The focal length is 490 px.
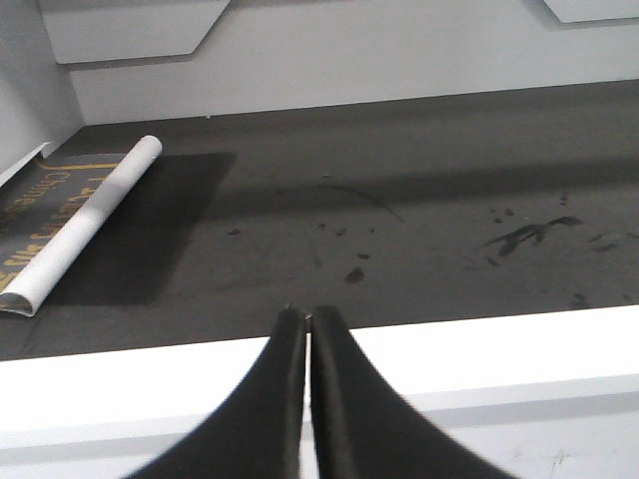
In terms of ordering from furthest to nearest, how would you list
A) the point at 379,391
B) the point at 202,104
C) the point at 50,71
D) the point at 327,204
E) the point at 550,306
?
the point at 202,104
the point at 50,71
the point at 327,204
the point at 550,306
the point at 379,391

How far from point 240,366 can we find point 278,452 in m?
0.308

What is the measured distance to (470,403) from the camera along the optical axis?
341mm

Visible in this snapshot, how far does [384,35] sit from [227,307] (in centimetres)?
68.6

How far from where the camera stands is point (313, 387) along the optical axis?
0.103 m

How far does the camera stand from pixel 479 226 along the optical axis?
0.531 meters

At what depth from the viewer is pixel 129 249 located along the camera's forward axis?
541 mm

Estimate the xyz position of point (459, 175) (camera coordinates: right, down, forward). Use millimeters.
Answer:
(204, -62, 653)

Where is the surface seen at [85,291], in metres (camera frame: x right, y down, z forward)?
(-0.215, 0.068, 0.476)

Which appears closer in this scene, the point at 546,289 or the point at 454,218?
the point at 546,289

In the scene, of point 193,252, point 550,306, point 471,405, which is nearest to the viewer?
point 471,405

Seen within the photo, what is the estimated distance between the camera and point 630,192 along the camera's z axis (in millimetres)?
575

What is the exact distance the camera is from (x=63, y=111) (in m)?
0.908

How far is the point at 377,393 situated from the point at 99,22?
969 millimetres

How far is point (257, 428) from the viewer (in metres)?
0.069

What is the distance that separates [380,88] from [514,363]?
733mm

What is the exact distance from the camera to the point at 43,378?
0.358m

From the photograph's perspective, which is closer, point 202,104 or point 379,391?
point 379,391

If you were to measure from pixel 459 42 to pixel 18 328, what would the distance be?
33.96 inches

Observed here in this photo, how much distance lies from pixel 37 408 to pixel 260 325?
169 millimetres

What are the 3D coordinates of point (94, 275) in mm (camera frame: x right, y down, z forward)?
(-217, 56, 500)

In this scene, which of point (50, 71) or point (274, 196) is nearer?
point (274, 196)

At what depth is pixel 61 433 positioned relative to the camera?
12.96 inches
